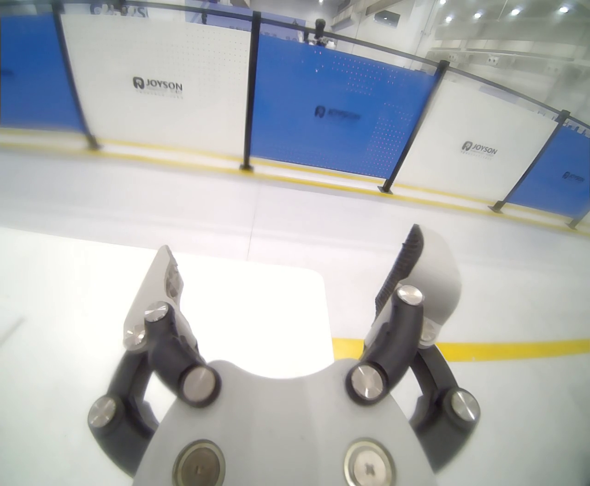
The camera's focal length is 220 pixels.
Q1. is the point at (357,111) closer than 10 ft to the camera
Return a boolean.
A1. True

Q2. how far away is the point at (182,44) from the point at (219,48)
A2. 0.9 ft

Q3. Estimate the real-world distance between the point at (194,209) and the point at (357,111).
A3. 5.0 ft

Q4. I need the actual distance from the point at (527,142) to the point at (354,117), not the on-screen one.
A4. 5.7 ft

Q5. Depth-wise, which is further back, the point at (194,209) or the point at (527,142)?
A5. The point at (527,142)

